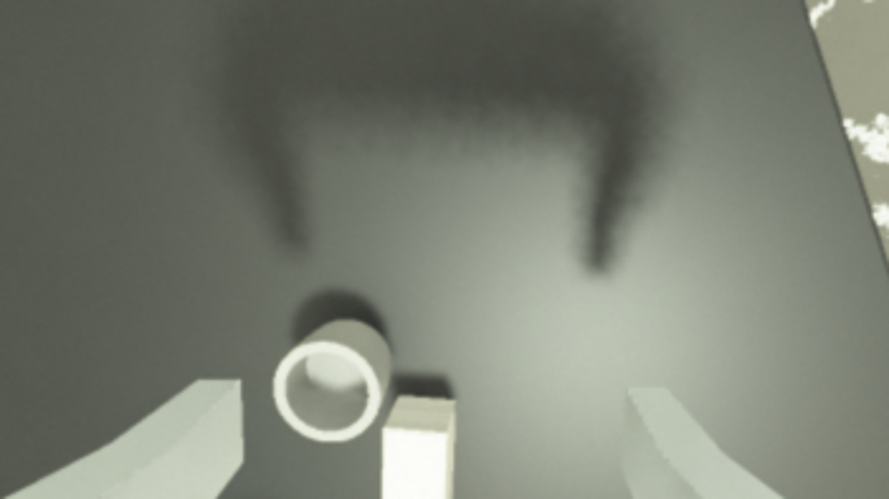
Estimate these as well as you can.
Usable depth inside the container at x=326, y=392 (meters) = 0.017
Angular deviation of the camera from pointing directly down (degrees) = 16
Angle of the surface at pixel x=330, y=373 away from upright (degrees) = 90
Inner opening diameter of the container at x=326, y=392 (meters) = 0.024
